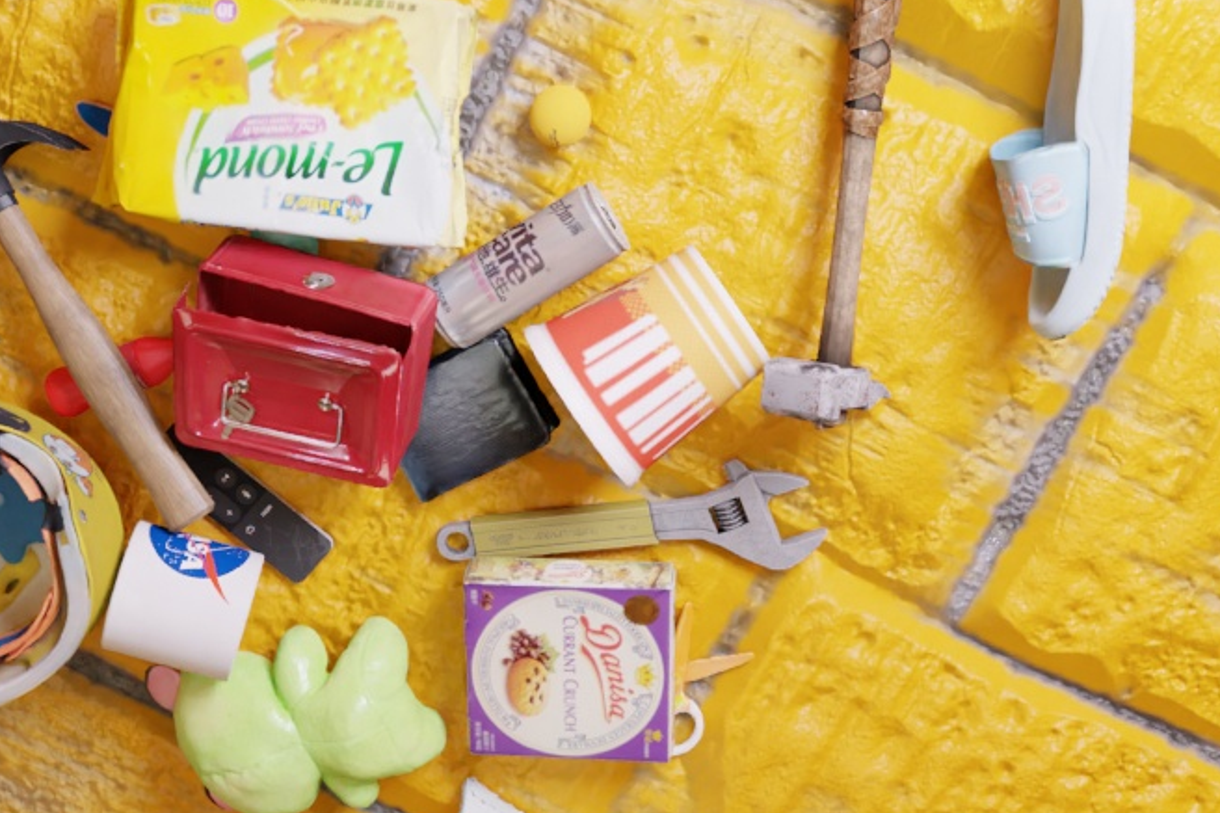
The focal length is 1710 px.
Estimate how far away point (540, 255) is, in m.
1.107
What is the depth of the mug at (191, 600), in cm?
119.8
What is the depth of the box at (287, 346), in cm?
112.4
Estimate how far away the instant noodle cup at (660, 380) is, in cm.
111.6
